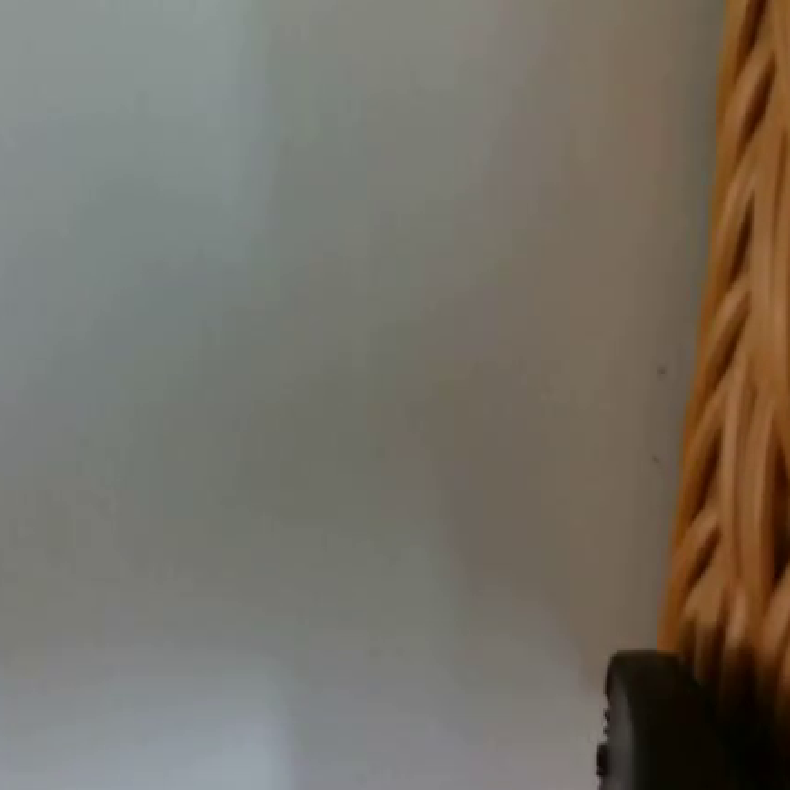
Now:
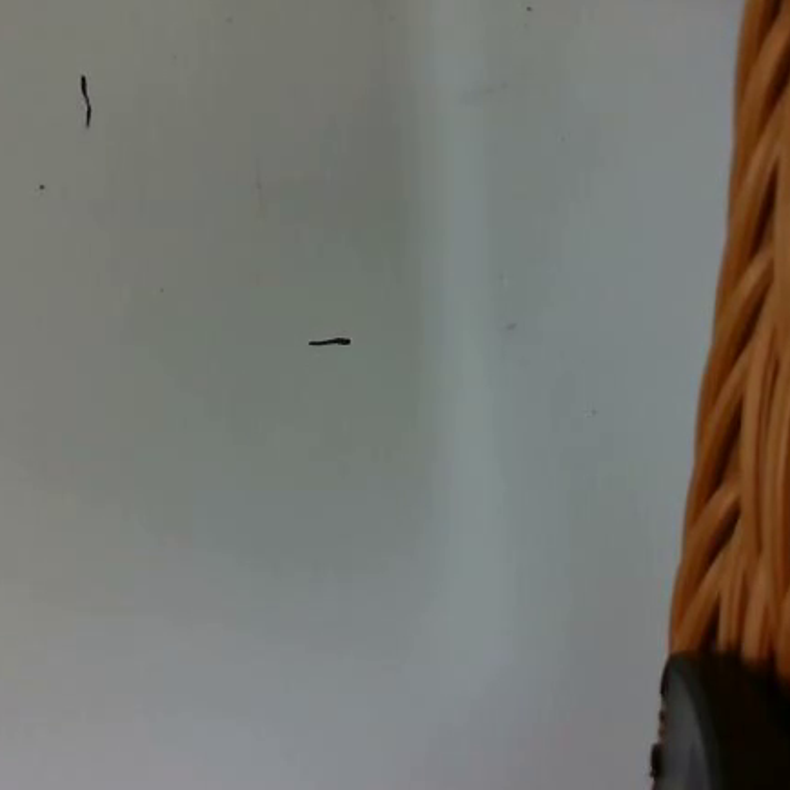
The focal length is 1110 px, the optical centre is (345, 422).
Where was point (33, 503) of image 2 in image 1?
out of view
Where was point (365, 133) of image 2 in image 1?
out of view
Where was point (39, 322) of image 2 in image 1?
out of view
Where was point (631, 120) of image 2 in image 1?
out of view
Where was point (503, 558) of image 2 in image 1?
out of view
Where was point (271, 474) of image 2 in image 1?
out of view
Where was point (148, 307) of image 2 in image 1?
out of view
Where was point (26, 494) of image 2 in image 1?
out of view
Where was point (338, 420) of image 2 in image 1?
out of view
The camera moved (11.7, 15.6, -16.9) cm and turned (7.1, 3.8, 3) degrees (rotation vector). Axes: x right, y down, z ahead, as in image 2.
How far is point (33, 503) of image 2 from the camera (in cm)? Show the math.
Same point in image 1: out of view, so can't triangulate
Estimated depth ≈ 33.1 cm
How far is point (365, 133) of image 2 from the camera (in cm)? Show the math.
Same point in image 1: out of view, so can't triangulate
Estimated depth ≈ 35.7 cm
